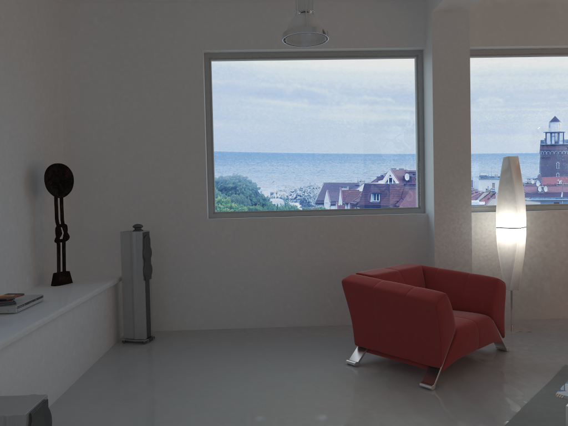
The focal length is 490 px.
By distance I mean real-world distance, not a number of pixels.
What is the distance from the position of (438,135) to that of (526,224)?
128 cm

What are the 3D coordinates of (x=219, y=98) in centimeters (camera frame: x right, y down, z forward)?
(-70, -125, 539)

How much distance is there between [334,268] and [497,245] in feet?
5.57

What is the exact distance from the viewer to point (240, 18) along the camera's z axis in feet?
17.2

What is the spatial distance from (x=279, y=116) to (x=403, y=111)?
138cm

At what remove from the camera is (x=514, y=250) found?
4.95m

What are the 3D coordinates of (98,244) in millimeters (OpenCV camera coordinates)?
(-1987, 336, 5269)

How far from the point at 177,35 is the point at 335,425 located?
4137 mm

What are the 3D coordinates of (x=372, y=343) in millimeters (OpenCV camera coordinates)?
(730, 1073, 4059)

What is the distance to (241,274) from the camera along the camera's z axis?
5333 millimetres

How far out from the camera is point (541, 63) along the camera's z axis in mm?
5499

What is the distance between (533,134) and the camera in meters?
5.52

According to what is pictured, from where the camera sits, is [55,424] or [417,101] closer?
[55,424]

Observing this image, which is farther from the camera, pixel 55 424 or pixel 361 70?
pixel 361 70

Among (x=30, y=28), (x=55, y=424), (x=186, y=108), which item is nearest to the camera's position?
(x=55, y=424)

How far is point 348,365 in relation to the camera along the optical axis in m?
4.11

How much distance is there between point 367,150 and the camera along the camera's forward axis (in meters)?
5.46

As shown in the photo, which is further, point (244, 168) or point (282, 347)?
point (244, 168)

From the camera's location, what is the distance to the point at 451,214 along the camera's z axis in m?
5.19

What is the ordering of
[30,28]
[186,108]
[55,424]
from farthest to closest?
[186,108] → [30,28] → [55,424]

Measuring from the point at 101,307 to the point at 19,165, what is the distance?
4.76ft

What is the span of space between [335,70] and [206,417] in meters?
3.81

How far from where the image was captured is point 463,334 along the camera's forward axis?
3786mm
